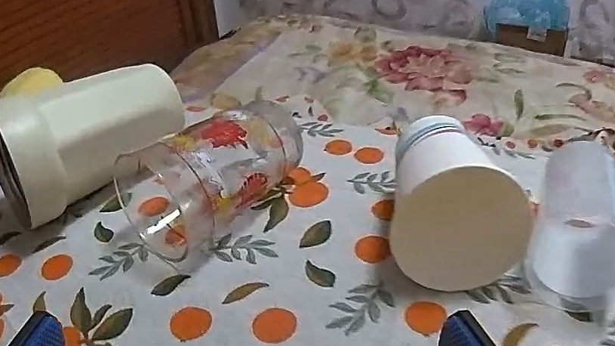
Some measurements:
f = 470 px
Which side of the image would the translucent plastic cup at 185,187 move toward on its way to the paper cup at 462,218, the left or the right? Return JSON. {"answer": "right"}
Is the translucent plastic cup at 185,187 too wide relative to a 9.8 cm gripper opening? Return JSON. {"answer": false}
